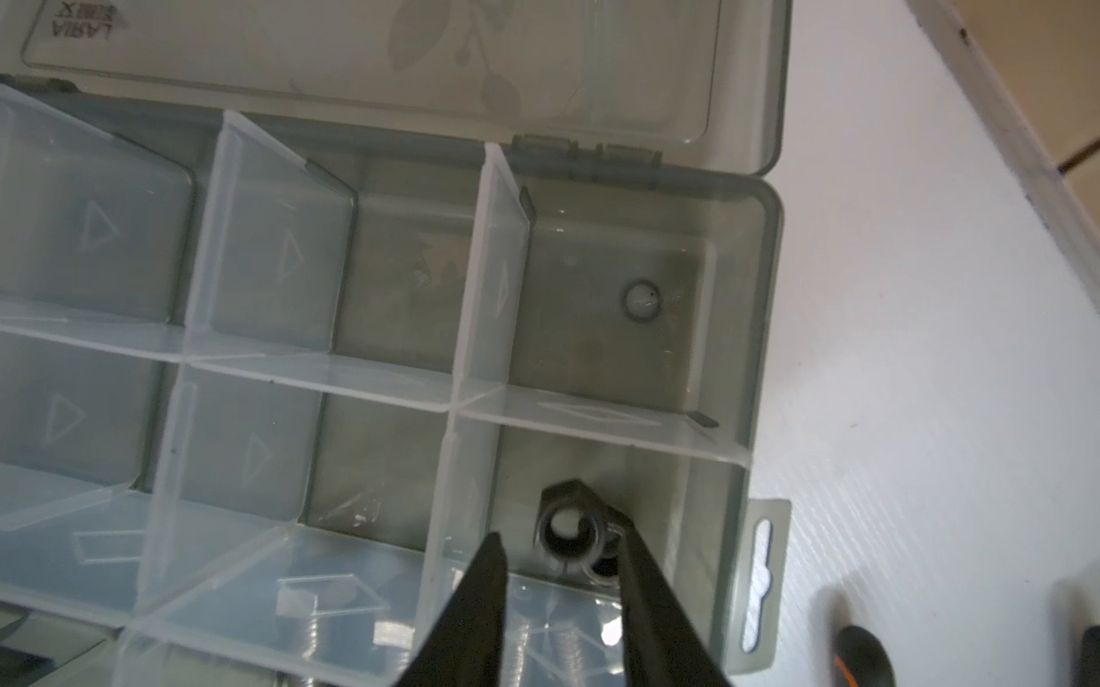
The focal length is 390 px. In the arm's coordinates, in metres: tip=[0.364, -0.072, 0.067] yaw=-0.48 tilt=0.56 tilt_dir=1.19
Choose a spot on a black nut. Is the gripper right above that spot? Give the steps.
Black nut: at (572, 516)
Going straight down, the gripper lands at: (566, 497)
Gap right in the picture ~ 0.001 m
Gap up in the picture ~ -0.007 m
Picture right, in the arm's axes = (cos(yaw), sin(yaw)) = (cos(-0.48), sin(-0.48)) = (0.887, -0.462)
Picture up, in the arm's axes = (-sin(yaw), cos(yaw)) = (0.462, 0.887)
Move = gap right * picture right + gap up * picture up = 0.001 * (0.887, -0.462) + (-0.007) * (0.462, 0.887) = (-0.002, -0.007) m
New position = tip + move = (0.364, -0.072) + (-0.002, -0.007) = (0.362, -0.079) m
Distance to move = sqrt((-0.002)**2 + (-0.007)**2) = 0.007 m
Lined up (within 0.02 m)? 0.007 < 0.02, so yes
